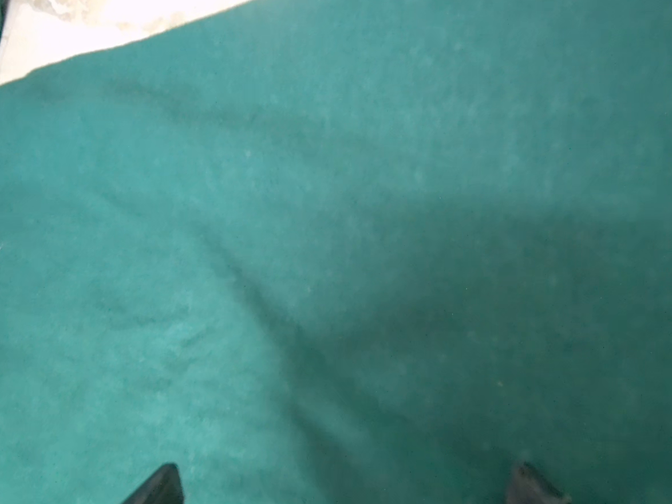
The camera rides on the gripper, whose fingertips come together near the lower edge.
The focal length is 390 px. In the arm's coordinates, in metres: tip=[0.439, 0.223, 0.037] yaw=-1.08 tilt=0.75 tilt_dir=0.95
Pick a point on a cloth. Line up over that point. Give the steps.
Cloth: pixel (479, 208)
Where the gripper would land: (365, 475)
Error right in the image ≈ 0.036 m
Error up in the image ≈ 0.069 m
Image right, in the arm's axes = (cos(yaw), sin(yaw)) = (cos(-1.08), sin(-1.08)) = (0.471, -0.882)
Image up, in the arm's axes = (-sin(yaw), cos(yaw)) = (0.882, 0.471)
Move = error right × image right + error up × image up = 0.036 × (0.471, -0.882) + 0.069 × (0.882, 0.471) = (0.078, 0.001) m
Goal = tip + move = (0.439, 0.223) + (0.078, 0.001) = (0.517, 0.224) m
Distance to move = √(0.078² + 0.001²) = 0.078 m
Lined up already (within 0.02 m)? 0.078 ≥ 0.02, so no
